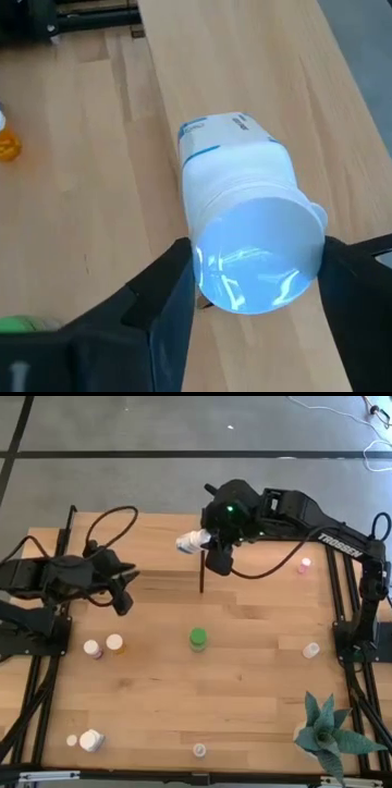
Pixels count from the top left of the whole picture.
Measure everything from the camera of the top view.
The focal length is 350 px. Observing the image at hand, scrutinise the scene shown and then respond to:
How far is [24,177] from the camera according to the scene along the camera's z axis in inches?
17.51

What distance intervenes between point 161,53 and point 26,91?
0.797ft

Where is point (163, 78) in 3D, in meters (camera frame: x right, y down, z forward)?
(-0.030, -0.110, 0.330)

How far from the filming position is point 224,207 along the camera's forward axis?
0.293 feet

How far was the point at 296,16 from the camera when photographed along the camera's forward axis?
1.193ft

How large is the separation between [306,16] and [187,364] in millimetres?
396

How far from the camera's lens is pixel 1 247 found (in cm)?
41.5

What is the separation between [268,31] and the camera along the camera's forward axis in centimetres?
35.6

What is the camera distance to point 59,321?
0.391m

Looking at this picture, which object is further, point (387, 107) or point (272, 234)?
point (387, 107)

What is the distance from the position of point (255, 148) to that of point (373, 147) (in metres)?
0.244

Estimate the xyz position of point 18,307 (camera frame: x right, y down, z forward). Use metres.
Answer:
(-0.192, 0.121, 0.394)

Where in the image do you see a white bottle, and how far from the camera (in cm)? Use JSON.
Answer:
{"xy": [239, 222], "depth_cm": 8.9}

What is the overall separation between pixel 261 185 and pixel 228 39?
30.1cm

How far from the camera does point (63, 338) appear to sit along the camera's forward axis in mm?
37

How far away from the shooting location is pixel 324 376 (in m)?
0.383

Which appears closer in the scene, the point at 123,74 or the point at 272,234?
the point at 272,234

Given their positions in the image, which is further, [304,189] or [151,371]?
[304,189]
